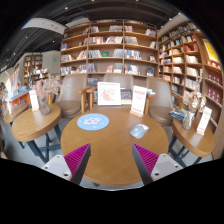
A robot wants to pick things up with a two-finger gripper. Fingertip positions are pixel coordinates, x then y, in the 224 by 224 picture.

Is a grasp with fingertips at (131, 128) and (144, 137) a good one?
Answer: Yes

